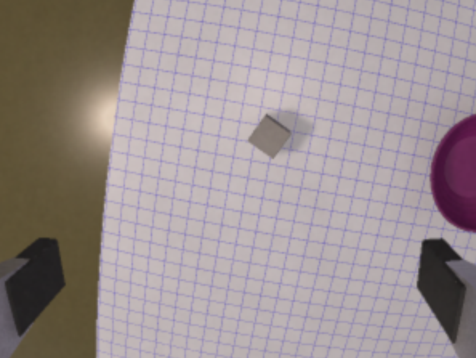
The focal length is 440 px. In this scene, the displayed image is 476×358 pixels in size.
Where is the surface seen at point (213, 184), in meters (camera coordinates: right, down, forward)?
(-0.025, 0.005, 0.455)

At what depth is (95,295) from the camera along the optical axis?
47.36 inches

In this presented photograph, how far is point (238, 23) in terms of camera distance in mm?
417

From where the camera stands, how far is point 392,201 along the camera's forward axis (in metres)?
0.444

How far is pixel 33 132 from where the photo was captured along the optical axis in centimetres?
111.3

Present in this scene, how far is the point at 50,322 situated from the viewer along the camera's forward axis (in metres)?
1.240

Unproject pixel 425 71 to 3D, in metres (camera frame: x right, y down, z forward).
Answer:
(0.191, -0.108, 0.412)

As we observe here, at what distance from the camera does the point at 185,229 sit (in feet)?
1.535

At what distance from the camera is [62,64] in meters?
1.067

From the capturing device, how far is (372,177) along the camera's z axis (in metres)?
0.440

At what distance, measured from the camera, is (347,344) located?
485mm
